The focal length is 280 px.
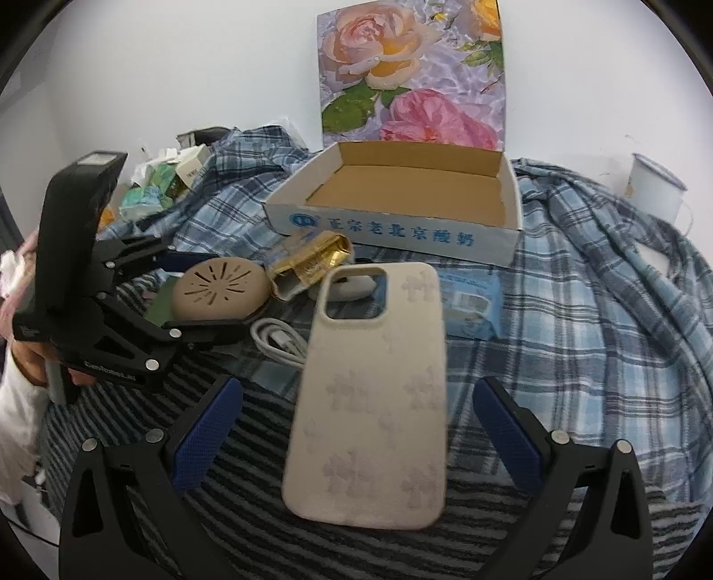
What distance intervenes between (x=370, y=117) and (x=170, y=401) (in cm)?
43.9

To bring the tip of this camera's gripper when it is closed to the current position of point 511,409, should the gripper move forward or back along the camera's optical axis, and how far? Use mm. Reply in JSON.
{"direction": "back", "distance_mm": 52}

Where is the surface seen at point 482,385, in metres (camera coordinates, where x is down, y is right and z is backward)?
(0.034, 0.050, -0.097)

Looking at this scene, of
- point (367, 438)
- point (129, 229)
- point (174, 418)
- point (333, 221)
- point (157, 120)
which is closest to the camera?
point (367, 438)

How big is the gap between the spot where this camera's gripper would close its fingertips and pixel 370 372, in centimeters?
0.6

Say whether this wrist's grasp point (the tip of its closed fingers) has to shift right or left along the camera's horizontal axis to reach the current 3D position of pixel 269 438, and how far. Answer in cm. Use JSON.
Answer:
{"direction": "left", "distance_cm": 4.7}

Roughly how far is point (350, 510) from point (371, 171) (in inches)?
14.64

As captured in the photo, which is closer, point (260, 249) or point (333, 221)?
point (333, 221)

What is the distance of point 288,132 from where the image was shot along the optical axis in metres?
0.482

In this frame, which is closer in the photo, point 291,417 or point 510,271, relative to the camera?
point 291,417

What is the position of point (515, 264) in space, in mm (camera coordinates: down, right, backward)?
(-29, 136, -205)

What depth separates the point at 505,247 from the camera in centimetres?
19.0

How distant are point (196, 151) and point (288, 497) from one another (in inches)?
22.28

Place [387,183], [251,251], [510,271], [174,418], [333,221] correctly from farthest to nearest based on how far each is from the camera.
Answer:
1. [387,183]
2. [251,251]
3. [333,221]
4. [510,271]
5. [174,418]

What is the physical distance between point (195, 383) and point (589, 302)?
11.88 inches

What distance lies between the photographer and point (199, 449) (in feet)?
0.221

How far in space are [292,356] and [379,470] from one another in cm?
8.4

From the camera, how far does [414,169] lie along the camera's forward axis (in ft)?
1.112

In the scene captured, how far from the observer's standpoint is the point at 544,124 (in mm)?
293

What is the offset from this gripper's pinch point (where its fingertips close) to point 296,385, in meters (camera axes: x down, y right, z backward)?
(0.017, -0.039, -0.034)

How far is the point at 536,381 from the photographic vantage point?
0.442 ft

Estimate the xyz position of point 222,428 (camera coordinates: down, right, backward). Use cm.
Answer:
(4.8, -4.9, -8.4)

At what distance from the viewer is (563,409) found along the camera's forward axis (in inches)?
4.58

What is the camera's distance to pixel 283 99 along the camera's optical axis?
443 millimetres

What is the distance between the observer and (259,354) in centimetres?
18.3

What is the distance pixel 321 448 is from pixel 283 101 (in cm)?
59.8

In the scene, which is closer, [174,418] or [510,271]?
[174,418]
